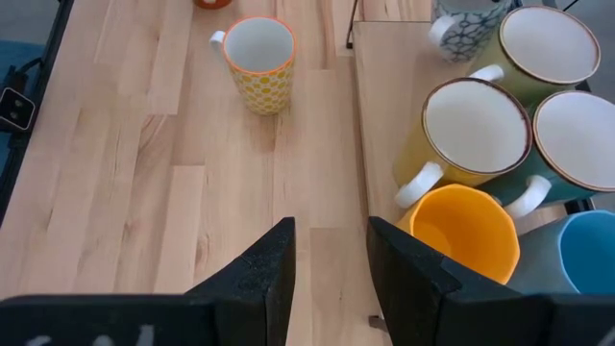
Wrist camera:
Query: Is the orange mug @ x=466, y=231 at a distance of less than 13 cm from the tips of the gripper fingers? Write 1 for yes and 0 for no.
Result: 0
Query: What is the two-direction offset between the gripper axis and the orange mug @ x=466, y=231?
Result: right by 14.8 cm and down by 10.3 cm
